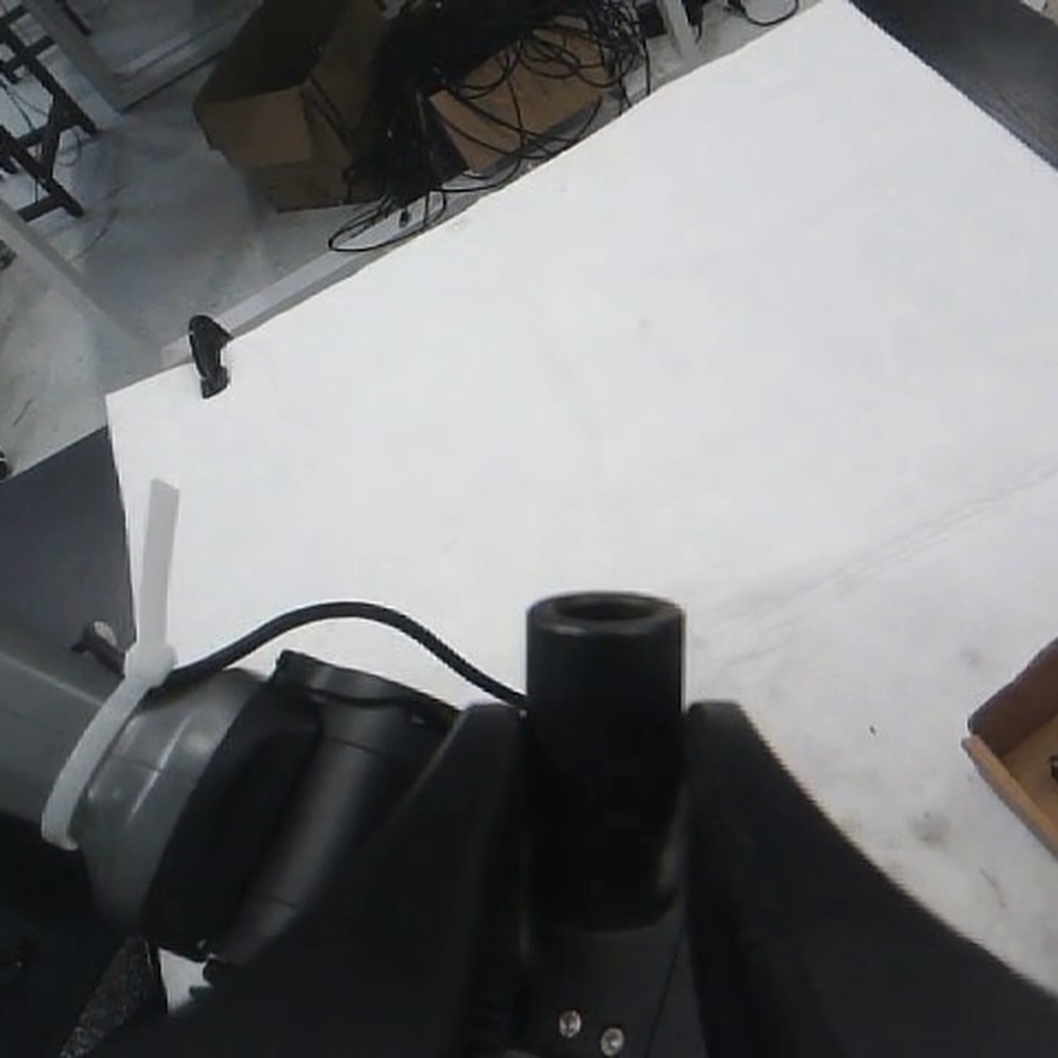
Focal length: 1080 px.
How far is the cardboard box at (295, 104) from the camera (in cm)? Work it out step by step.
Physical span ≈ 30.6 cm
Endpoints: (195, 104), (366, 104)
Span in pixels = 366 - 195 = 171 px
Depth = focal length · physical span / span in pixels = 1080 · 30.6 / 171 = 193.3 cm
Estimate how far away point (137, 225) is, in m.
2.402
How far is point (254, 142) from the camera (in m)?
2.023
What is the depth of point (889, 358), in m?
0.571
